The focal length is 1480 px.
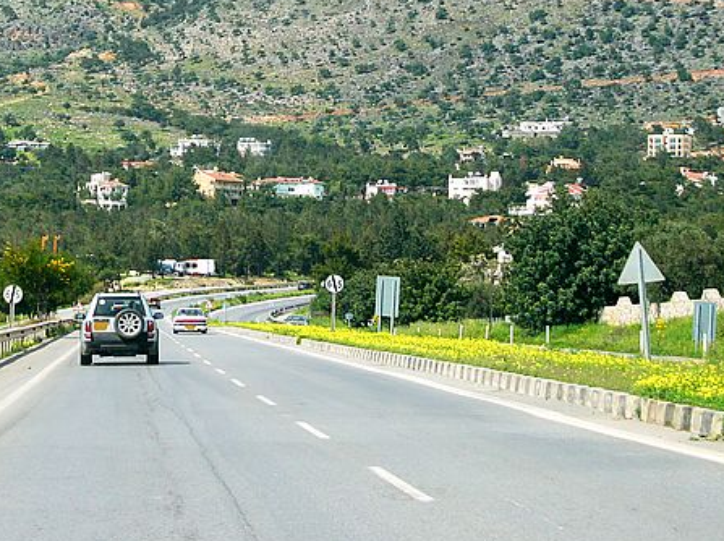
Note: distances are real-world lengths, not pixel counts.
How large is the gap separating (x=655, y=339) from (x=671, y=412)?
36.5m

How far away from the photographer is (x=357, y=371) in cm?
3941

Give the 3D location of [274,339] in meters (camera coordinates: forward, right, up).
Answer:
(68.92, -4.08, -3.21)

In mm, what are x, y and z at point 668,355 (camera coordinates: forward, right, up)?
(51464, 10365, -2884)

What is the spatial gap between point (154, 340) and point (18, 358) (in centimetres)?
931

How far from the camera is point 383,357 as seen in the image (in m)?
45.1

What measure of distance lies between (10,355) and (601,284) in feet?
111

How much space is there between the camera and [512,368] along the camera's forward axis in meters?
31.8

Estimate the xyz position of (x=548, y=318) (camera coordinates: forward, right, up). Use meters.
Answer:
(73.08, 9.01, -2.32)

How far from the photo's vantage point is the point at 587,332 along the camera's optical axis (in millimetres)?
66064

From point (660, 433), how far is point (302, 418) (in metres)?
5.14

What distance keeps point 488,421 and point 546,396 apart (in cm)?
630

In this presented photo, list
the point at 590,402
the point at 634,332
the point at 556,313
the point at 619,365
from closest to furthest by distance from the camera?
the point at 590,402 → the point at 619,365 → the point at 634,332 → the point at 556,313

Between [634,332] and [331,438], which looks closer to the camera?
[331,438]

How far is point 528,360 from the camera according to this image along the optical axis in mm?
34808

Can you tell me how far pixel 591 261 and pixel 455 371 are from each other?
38155 mm

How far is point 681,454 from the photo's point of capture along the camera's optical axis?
56.7ft

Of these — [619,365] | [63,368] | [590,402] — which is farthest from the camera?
[63,368]

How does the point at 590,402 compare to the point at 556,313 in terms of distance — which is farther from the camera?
the point at 556,313

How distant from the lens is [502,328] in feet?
256

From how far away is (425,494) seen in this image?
42.9 ft

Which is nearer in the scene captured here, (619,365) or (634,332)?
(619,365)

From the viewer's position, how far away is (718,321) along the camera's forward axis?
5581 centimetres
